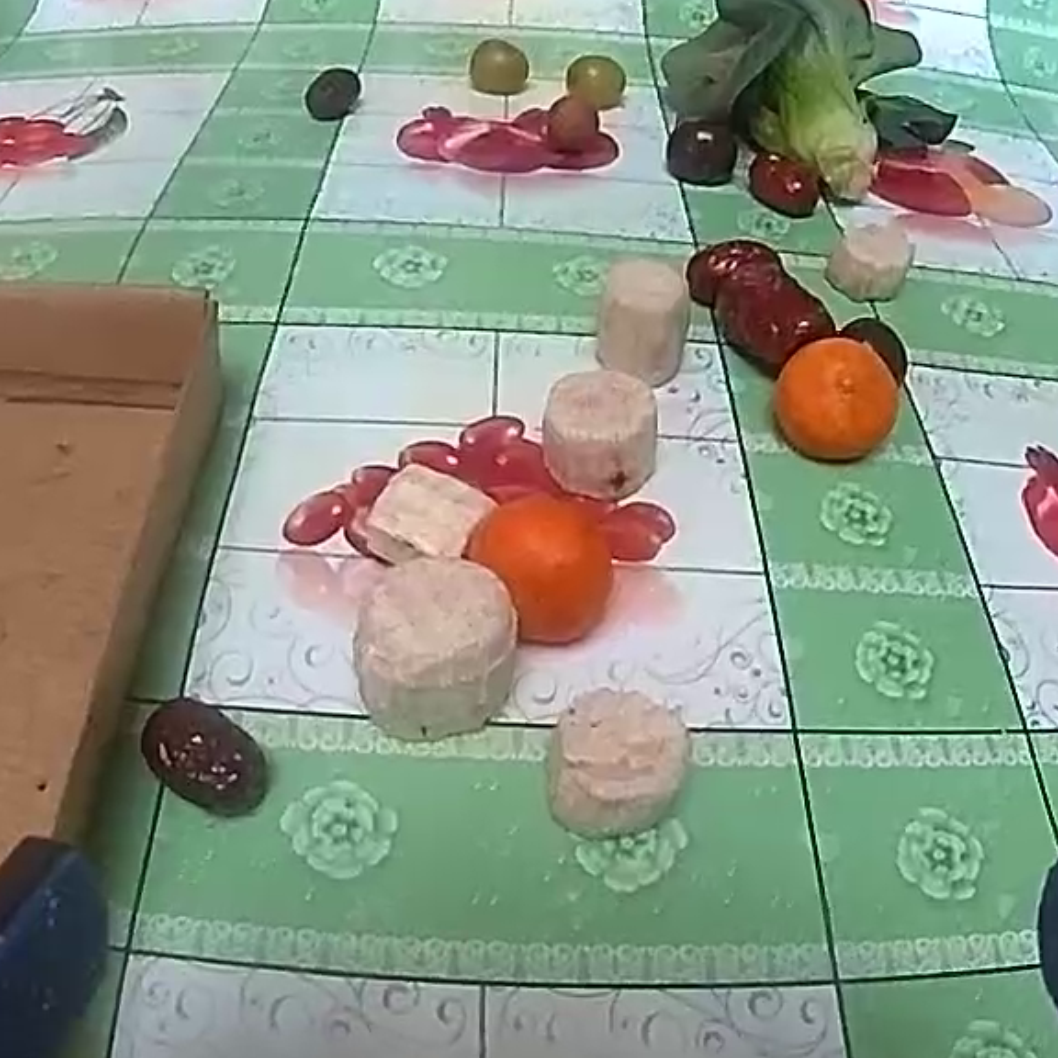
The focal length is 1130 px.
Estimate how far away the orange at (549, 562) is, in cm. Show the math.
Physical span ≈ 3.3 cm
Edge pixels: (509, 501), (593, 628)
Apparent span = √((593 − 509)² + (628 − 501)²) = 152 px
Depth = focal length × physical span ÷ apparent span = 1130 × 3.3 ÷ 152 = 24.5 cm
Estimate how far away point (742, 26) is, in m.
0.419
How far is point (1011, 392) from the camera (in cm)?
34.1
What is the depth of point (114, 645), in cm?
20.8
